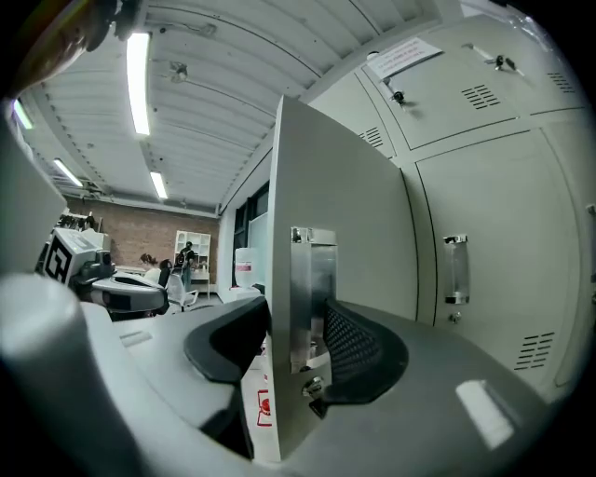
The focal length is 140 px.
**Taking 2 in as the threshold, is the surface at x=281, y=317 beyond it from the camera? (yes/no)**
yes

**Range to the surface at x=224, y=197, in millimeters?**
3616

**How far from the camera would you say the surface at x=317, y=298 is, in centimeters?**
9.5

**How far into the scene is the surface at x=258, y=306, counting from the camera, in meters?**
0.082

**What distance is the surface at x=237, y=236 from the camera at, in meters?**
3.620

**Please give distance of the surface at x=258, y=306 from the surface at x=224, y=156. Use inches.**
107.7

